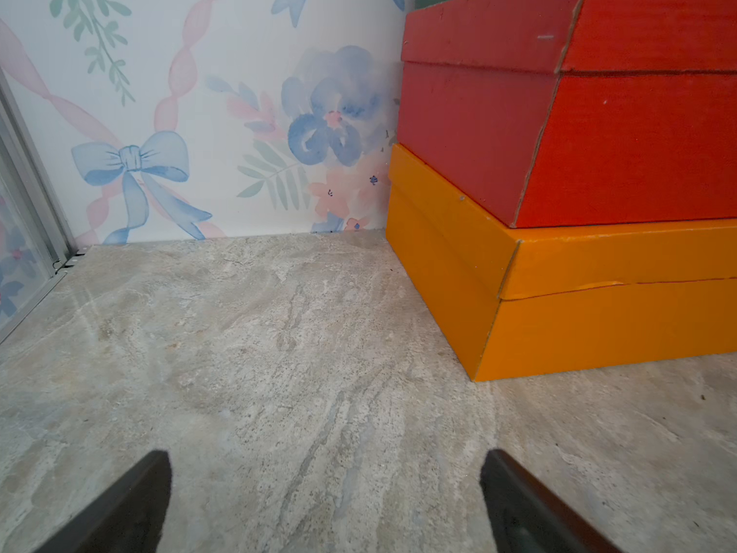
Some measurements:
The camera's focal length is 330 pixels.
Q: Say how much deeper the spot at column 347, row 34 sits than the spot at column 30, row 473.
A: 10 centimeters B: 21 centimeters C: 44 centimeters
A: B: 21 centimeters
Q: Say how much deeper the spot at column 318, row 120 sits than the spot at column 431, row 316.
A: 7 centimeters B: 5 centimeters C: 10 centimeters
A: C: 10 centimeters
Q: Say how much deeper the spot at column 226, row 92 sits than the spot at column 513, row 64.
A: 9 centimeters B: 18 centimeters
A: B: 18 centimeters
